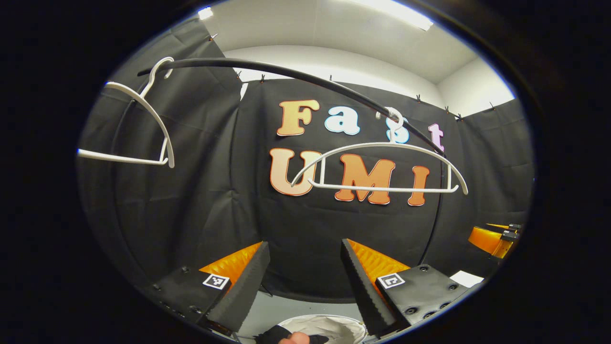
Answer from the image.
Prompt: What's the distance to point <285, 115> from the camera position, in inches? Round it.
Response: From the viewpoint of this photo, point <285, 115> is 35 in away.

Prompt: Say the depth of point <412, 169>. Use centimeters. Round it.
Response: The range from the camera to point <412, 169> is 82 cm.

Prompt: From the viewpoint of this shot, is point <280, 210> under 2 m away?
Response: yes

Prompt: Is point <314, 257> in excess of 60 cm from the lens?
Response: yes

